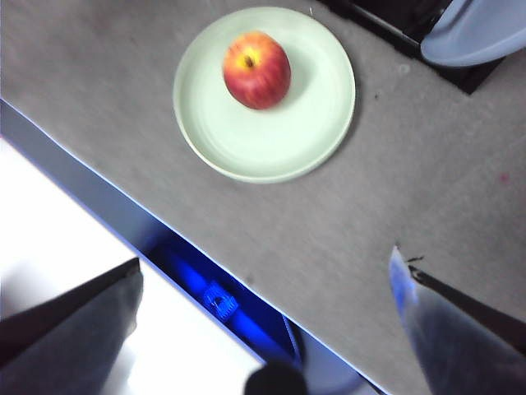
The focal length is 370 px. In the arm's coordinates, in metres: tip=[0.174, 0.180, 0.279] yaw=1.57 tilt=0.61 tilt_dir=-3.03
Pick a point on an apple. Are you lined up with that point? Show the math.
Apple: pixel (256, 67)
Going straight down, the gripper lands at: (285, 279)
Error right in the image ≈ -0.027 m
Error up in the image ≈ 0.201 m
Image right, in the arm's axes = (cos(yaw), sin(yaw)) = (cos(1.57), sin(1.57)) = (0.001, 1.000)
Image up, in the arm's axes = (-sin(yaw), cos(yaw)) = (-1.000, 0.001)
Move = error right × image right + error up × image up = -0.027 × (0.001, 1.000) + 0.201 × (-1.000, 0.001) = (-0.201, -0.027) m
New position = tip + move = (0.174, 0.180) + (-0.201, -0.027) = (-0.027, 0.153) m
Distance to move = √((-0.201)² + (-0.027)²) = 0.203 m
Lined up (within 0.02 m)? 0.203 ≥ 0.02, so no
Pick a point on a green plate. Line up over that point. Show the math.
Green plate: pixel (274, 144)
Going straight down, the gripper lands at: (285, 279)
Error right in the image ≈ -0.012 m
Error up in the image ≈ 0.148 m
Image right, in the arm's axes = (cos(yaw), sin(yaw)) = (cos(1.57), sin(1.57)) = (0.001, 1.000)
Image up, in the arm's axes = (-sin(yaw), cos(yaw)) = (-1.000, 0.001)
Move = error right × image right + error up × image up = -0.012 × (0.001, 1.000) + 0.148 × (-1.000, 0.001) = (-0.148, -0.012) m
New position = tip + move = (0.174, 0.180) + (-0.148, -0.012) = (0.026, 0.168) m
Distance to move = √((-0.148)² + (-0.012)²) = 0.148 m
Lined up before moving (within 0.02 m)? 0.148 ≥ 0.02, so no
